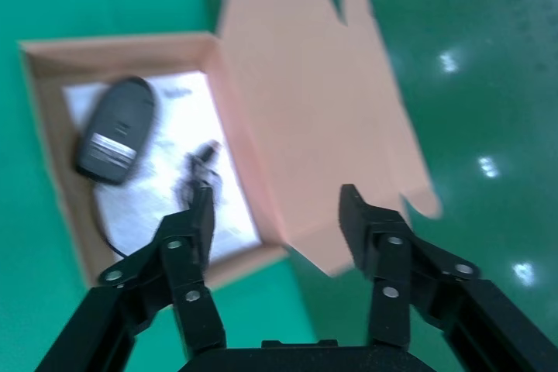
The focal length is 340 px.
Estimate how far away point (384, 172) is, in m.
0.43
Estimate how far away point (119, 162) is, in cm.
32.0
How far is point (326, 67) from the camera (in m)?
0.41
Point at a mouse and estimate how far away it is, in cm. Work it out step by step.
Location: (118, 130)
Edge pixels: (94, 179), (142, 79)
Size in pixels = √((142 - 94)² + (179 - 79)²) = 111 px
Physical size ≈ 11.3 cm
Distance from the camera = focal length × physical size / size in pixels = 340 × 11.3 / 111 = 34.6 cm
